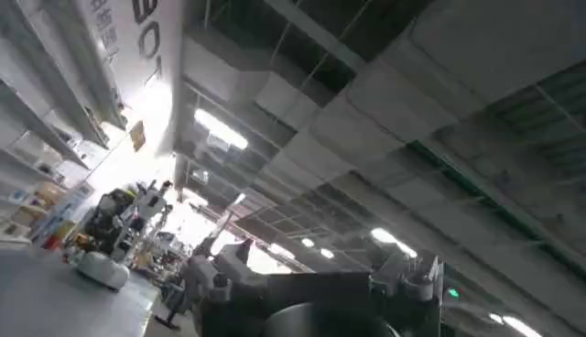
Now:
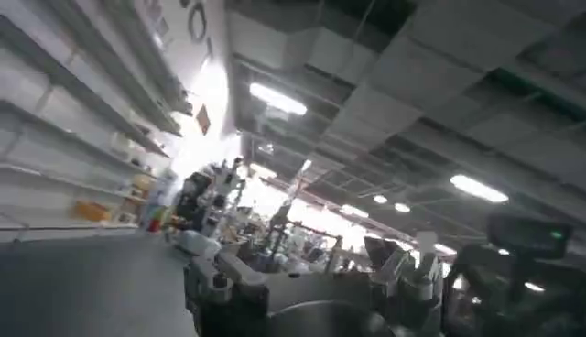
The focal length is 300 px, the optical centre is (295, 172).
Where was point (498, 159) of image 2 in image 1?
[412, 219]
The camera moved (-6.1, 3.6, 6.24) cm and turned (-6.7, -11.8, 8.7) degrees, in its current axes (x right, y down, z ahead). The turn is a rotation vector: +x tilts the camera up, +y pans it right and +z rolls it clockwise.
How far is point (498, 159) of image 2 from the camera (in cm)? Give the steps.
In image 1: (412, 219)
Lens distortion: small
Corrected for the turn = (412, 219) rotated by (6.7, 11.8, -8.7) degrees = (493, 162)
Disparity in x = 493 - 498 = -5 px, too small to triangulate
Depth ≈ 440.0 cm
